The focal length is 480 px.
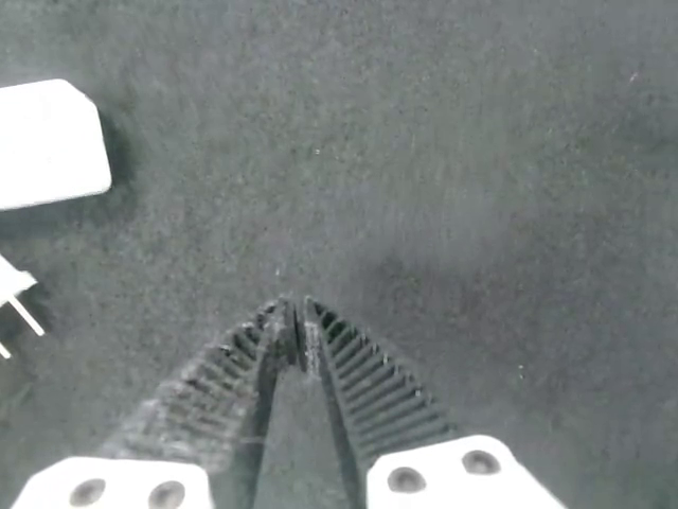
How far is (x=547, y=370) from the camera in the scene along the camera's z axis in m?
0.16

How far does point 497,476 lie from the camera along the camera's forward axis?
7.4 cm

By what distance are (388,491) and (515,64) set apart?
0.483ft

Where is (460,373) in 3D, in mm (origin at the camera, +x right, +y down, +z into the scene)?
(42, 42, 160)

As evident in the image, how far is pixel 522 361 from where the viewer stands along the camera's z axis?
6.33 inches

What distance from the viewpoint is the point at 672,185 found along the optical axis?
0.542 feet

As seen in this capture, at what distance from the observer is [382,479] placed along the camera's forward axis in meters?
0.07

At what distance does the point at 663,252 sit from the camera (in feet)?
0.54

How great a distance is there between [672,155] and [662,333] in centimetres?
6.1

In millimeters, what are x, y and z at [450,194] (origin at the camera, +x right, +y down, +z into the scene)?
(40, -18, 163)

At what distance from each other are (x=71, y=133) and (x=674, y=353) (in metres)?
0.20

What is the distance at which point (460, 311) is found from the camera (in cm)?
16.1

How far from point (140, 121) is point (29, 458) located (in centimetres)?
11.5

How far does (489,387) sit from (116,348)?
12.3 centimetres

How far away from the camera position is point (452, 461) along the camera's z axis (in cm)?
7.5

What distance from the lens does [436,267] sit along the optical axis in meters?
0.16

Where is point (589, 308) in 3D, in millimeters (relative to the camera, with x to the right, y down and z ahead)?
(86, 20, 162)

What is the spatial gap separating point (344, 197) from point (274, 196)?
2.4 centimetres
